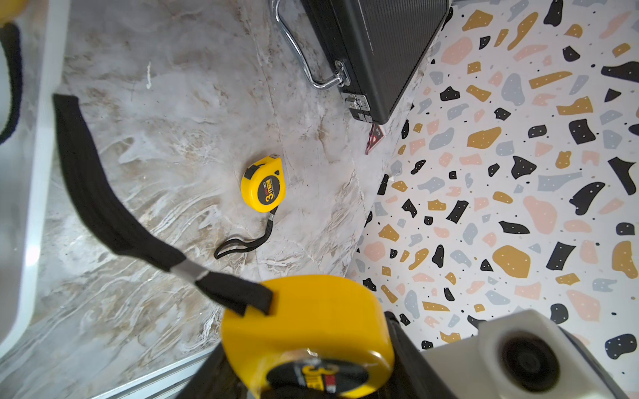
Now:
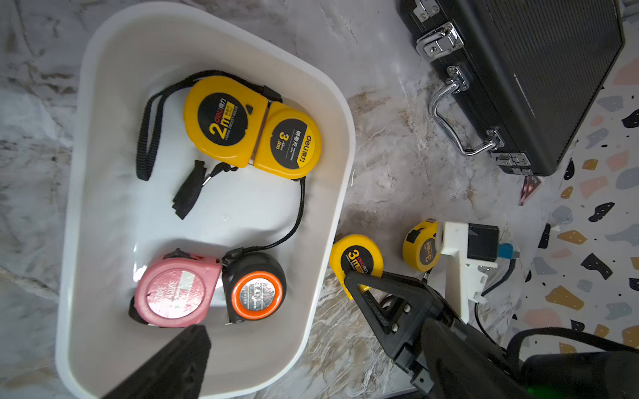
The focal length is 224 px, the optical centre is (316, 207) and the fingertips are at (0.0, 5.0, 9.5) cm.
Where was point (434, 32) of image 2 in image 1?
out of view
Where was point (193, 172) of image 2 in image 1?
out of view
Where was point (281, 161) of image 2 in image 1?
out of view
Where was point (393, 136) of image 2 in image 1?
[218, 30]
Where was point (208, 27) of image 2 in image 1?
out of view
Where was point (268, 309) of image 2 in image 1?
out of view
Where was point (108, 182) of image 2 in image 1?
out of view
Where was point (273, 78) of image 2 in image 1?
out of view
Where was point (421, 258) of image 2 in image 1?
[260, 197]
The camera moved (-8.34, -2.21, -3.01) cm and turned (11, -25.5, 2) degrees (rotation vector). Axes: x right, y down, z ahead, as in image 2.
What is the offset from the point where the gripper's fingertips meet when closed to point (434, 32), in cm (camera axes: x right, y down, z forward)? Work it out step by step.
In image 1: out of view, so can't triangulate
Depth by eye ≈ 21.5 cm
Right of the camera ≈ 11.4 cm
Down from the camera ≈ -15.8 cm
Offset = (right, down, depth) - fingertips = (11.4, -15.8, 21.5) - (0.0, 5.0, 9.5) = (11.4, -20.8, 12.0) cm
Between the fingers? no
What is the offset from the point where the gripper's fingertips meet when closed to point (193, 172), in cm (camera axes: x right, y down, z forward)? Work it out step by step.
In image 1: out of view, so can't triangulate
Depth by eye ≈ 18.3 cm
Right of the camera ≈ -10.0 cm
Down from the camera ≈ -2.7 cm
Offset = (right, down, depth) - fingertips = (-10.0, -2.7, 18.3) - (0.0, 5.0, 9.5) = (-10.0, -7.7, 8.8) cm
Between the fingers? no
